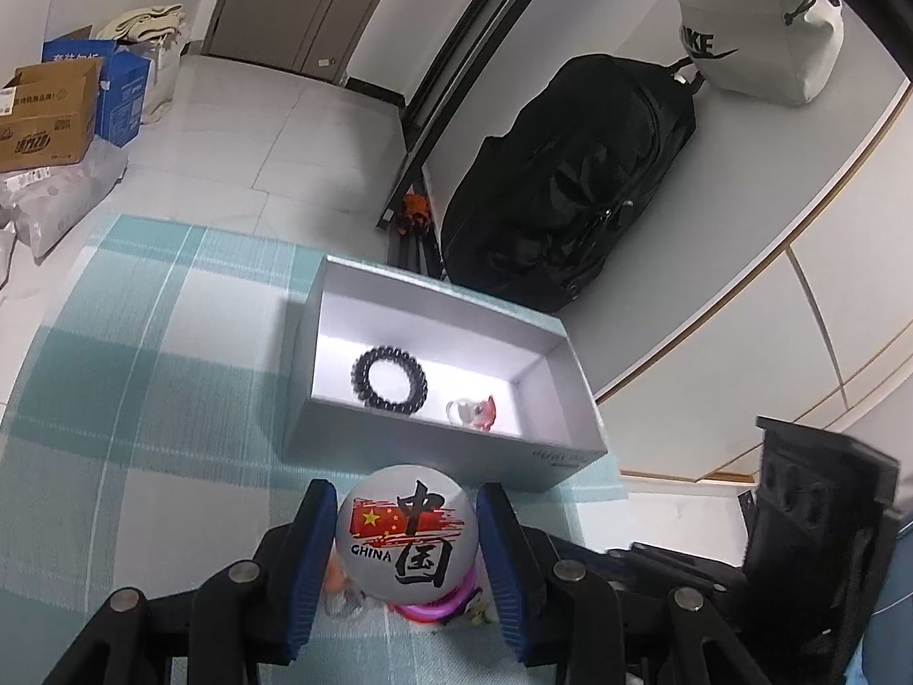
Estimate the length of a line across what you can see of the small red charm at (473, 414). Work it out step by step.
Actual size ≈ 3.3 cm
Endpoints: (447, 417), (495, 412)
Apparent size = √((495 − 447)² + (417 − 412)²) = 48 px
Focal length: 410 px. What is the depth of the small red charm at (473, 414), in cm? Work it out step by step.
Distance from the camera = focal length × actual size ÷ apparent size = 410 × 3.3 ÷ 48 = 28.2 cm
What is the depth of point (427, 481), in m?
0.122
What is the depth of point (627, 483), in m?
0.919
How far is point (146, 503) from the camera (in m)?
0.164
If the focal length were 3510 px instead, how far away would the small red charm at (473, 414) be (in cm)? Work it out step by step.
Distance from the camera = focal length × actual size ÷ apparent size = 3510 × 3.3 ÷ 48 = 241.3 cm
